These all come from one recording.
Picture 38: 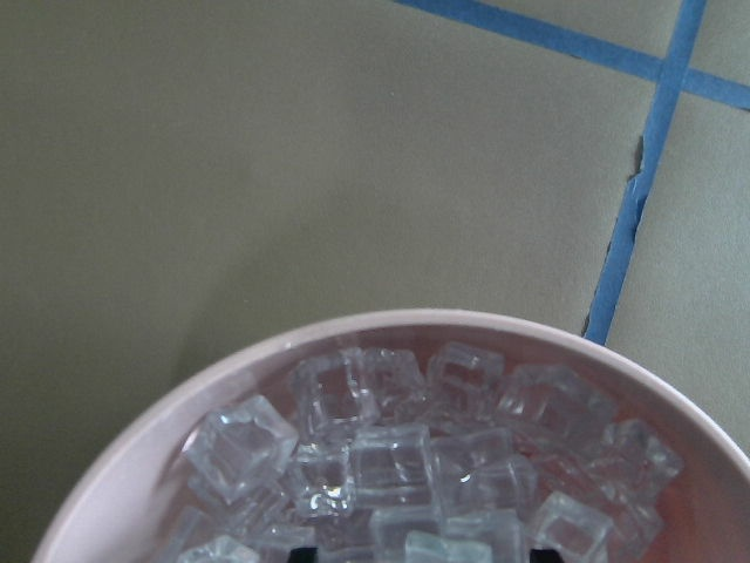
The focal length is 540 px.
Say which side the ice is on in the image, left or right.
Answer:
left
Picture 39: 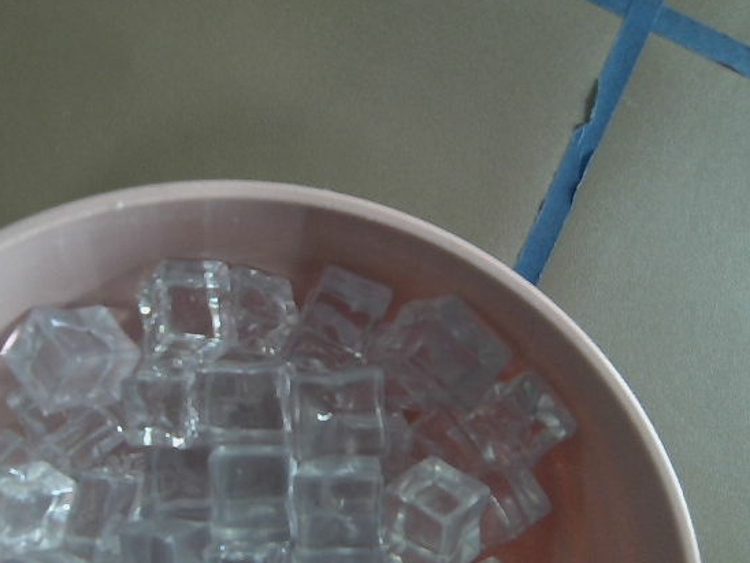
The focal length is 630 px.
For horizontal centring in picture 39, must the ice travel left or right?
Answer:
right
